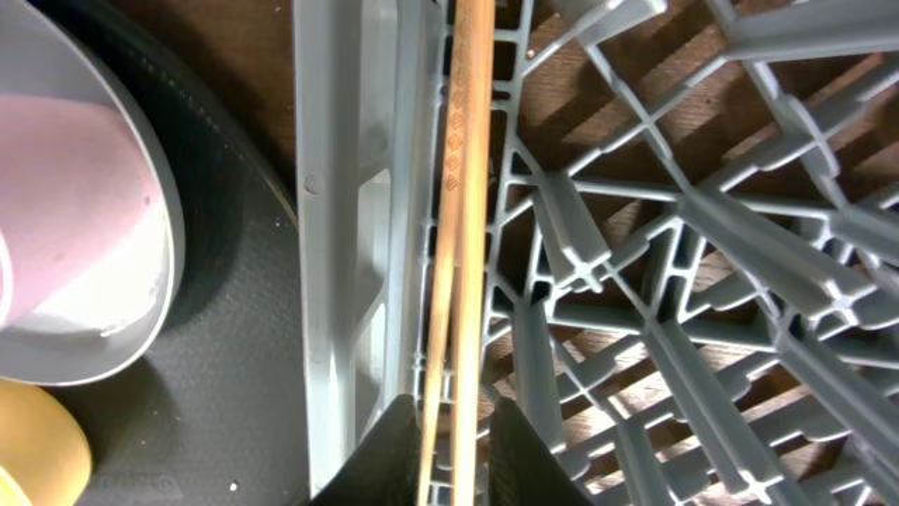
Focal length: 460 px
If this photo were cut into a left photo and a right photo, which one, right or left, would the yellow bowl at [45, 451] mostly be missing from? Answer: Right.
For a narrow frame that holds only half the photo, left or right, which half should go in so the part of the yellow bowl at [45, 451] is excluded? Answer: Right.
